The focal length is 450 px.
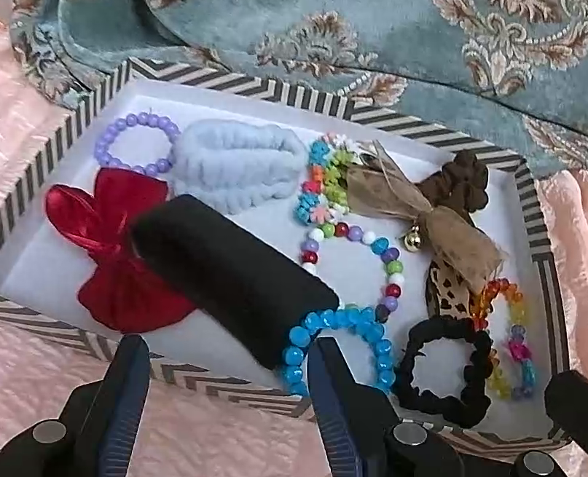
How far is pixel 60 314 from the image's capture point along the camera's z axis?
0.707ft

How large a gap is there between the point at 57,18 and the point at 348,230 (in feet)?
1.039

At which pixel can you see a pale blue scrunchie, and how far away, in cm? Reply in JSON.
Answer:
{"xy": [238, 157], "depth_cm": 25.2}

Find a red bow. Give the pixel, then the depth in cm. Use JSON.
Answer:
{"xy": [114, 241], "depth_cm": 22.5}

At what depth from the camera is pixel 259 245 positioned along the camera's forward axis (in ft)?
0.749

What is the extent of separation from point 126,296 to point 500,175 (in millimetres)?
295

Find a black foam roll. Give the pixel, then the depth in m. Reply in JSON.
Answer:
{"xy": [232, 274], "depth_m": 0.216}

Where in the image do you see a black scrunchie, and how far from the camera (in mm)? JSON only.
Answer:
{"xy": [444, 376], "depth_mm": 233}

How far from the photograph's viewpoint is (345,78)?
0.369 m

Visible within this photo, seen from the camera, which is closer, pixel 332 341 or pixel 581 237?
pixel 332 341

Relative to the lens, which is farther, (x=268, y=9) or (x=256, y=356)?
(x=268, y=9)

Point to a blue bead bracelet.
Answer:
(366, 332)

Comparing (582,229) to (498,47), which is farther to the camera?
(498,47)

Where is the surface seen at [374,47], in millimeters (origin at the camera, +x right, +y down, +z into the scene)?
(74, -166, 366)

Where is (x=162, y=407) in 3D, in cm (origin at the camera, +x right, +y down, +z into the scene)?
(-6.1, 8.1, 19.7)

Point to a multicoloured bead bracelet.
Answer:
[353,247]

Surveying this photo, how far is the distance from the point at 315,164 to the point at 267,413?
17.3 cm

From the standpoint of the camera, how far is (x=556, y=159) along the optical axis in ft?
1.188

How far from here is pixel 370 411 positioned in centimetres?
8.9

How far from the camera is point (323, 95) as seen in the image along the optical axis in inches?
12.81

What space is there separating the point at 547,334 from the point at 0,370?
1.013 ft

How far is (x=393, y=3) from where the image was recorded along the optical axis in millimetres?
352

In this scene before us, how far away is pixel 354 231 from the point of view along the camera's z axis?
28.2 cm
